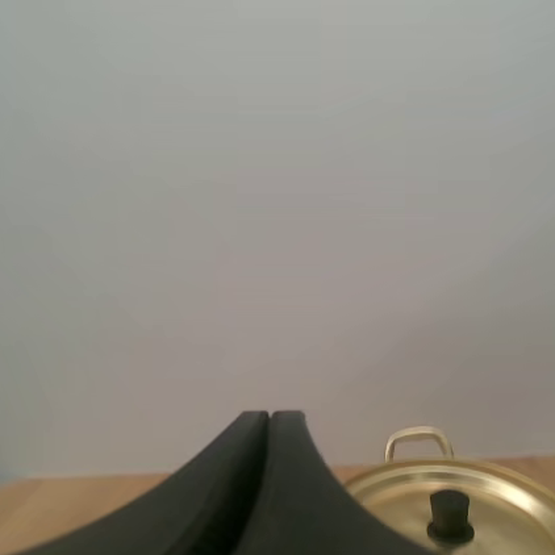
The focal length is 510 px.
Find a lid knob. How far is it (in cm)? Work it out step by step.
Location: (450, 529)
Endpoints: (451, 489), (451, 545)
Apparent size = 545 − 489 = 56 px
True size ≈ 3.1 cm
Distance from the camera = focal length × true size ÷ apparent size = 510 × 3.1 ÷ 56 = 28.2 cm
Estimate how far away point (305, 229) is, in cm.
45.5
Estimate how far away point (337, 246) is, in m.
0.459
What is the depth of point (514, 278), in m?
0.467
